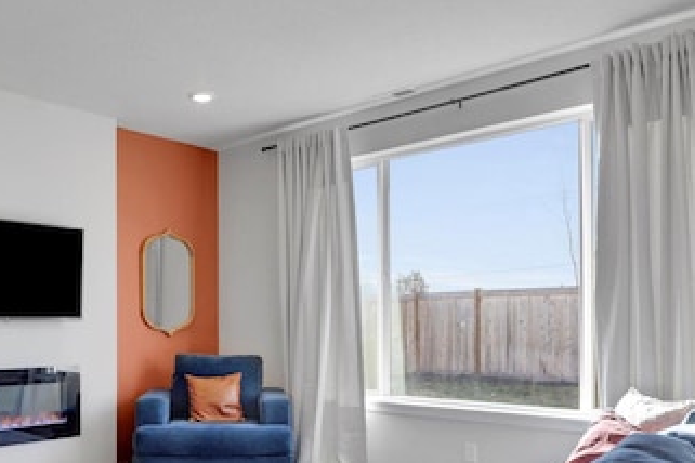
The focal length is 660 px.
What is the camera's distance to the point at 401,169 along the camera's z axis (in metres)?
4.82

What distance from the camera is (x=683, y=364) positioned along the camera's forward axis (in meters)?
3.43

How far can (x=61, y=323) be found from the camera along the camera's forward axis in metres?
4.18

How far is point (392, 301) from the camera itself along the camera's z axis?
474cm

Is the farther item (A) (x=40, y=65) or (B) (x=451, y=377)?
(B) (x=451, y=377)

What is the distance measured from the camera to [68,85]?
3.99 metres

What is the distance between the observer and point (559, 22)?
3714mm

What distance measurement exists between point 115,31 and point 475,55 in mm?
1979

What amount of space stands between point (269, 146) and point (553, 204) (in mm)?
2151

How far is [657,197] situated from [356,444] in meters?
2.28

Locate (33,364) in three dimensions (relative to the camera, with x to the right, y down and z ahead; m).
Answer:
(-2.04, 0.86, 3.97)

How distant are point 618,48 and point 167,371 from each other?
3.59m

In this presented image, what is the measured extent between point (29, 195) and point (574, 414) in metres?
3.53

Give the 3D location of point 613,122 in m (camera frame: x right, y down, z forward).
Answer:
(1.30, -0.52, 3.81)

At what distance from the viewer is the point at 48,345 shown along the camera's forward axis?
4.08 metres

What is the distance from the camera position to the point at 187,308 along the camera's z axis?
17.1 feet

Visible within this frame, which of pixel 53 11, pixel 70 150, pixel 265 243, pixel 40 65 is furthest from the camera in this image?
pixel 265 243

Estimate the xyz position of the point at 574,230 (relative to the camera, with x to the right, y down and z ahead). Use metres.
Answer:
(1.24, 0.02, 4.12)

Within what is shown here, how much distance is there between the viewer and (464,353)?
14.4 feet

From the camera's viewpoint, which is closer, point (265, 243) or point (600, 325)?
point (600, 325)

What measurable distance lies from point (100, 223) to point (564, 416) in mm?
3173

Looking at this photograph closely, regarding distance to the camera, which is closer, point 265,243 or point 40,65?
point 40,65

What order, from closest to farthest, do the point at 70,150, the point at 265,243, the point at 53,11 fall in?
the point at 53,11 < the point at 70,150 < the point at 265,243
